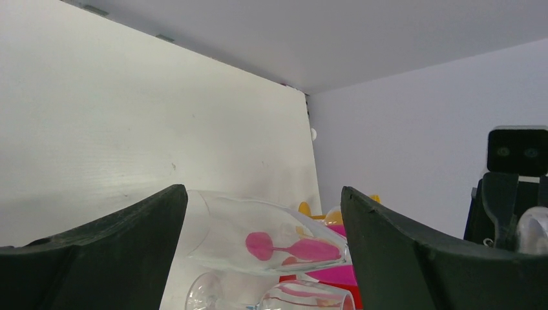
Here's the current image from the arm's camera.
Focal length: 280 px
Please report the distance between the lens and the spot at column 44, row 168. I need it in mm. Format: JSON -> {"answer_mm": 216}
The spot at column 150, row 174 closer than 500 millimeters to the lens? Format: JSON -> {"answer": true}
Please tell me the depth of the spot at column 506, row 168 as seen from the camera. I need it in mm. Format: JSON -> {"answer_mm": 246}
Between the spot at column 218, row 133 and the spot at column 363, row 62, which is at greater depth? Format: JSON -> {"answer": "spot at column 363, row 62"}
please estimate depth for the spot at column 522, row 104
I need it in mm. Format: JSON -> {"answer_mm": 619}
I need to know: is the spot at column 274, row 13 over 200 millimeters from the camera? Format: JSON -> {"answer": true}
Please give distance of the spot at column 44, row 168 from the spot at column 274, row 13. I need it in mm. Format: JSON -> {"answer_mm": 286}
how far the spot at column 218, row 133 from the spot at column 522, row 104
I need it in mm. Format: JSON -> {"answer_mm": 678}
